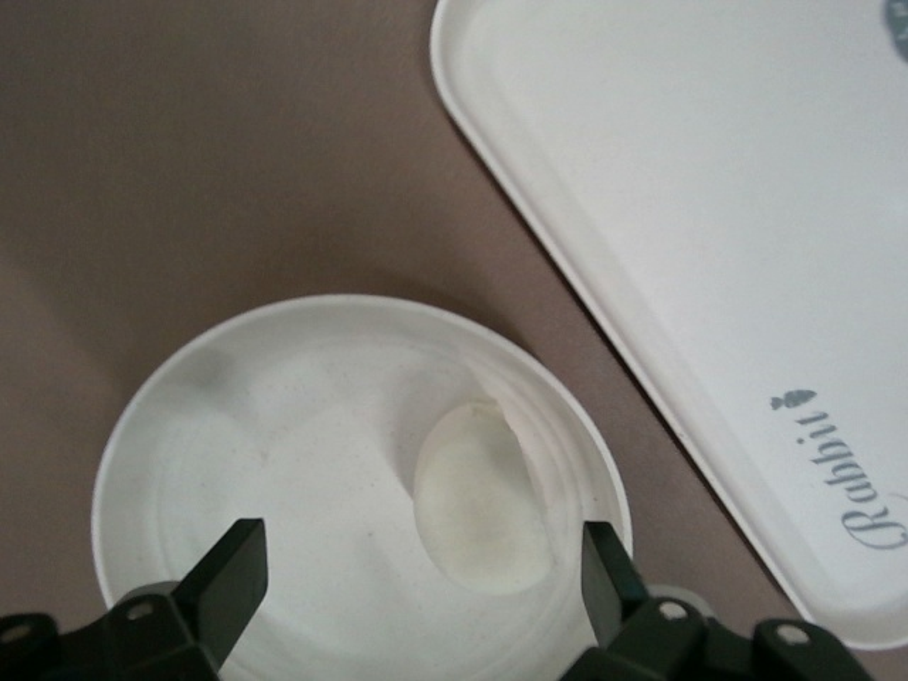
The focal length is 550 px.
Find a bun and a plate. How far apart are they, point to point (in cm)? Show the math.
Bun: pixel (483, 497), depth ≈ 18.0 cm
Plate: pixel (170, 412), depth ≈ 20.0 cm
Gap in the image plane ≈ 11.6 cm
Depth gap = 20.0 - 18.0 = 2.0 cm
Total distance = sqrt(gap in the image plane^2 + depth gap^2) = sqrt(11.6^2 + 2.0^2) = 11.8 cm
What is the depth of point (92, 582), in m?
0.24
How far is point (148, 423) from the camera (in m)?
0.20
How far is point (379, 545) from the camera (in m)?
0.23
